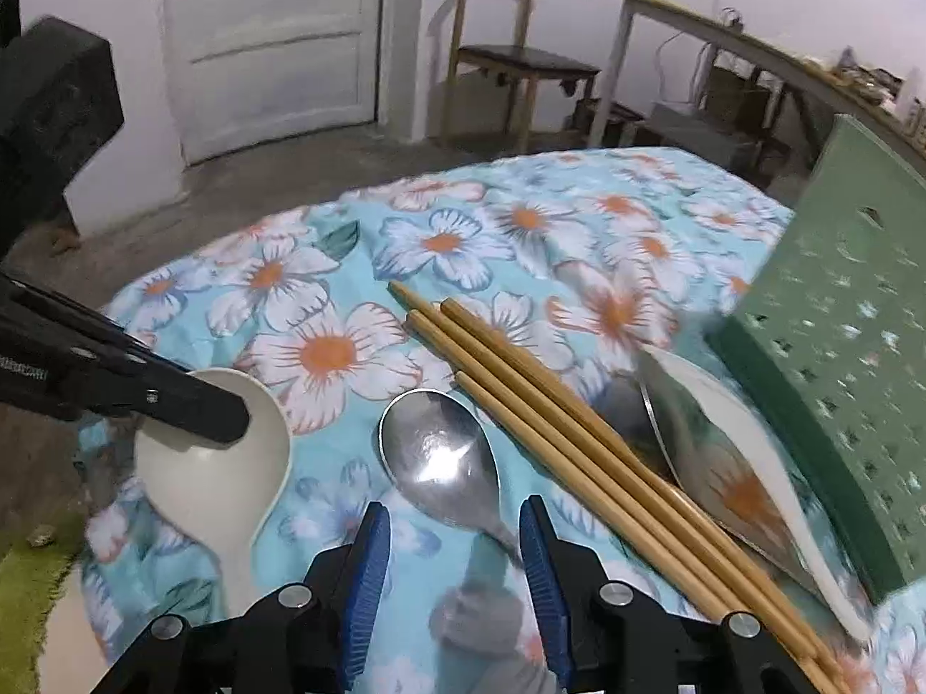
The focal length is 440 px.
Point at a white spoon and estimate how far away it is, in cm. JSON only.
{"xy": [211, 490], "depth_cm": 13.7}
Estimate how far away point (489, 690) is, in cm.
10.7
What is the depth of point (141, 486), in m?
0.13
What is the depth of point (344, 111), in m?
1.44
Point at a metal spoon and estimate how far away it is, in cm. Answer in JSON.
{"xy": [434, 448], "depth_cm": 15.2}
